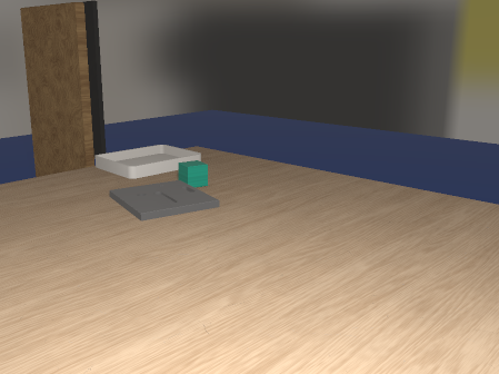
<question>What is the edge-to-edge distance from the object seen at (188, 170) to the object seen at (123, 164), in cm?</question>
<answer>About 8.6 cm</answer>
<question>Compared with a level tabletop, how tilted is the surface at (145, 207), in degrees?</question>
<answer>About 1 degree</answer>
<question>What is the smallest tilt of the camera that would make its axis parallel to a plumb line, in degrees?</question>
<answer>About 75 degrees</answer>
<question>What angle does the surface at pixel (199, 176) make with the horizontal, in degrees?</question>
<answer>About 90 degrees</answer>
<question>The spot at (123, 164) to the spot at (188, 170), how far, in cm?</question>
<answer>About 15.9 cm</answer>
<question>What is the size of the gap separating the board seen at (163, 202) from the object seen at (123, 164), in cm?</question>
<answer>About 9.2 cm</answer>
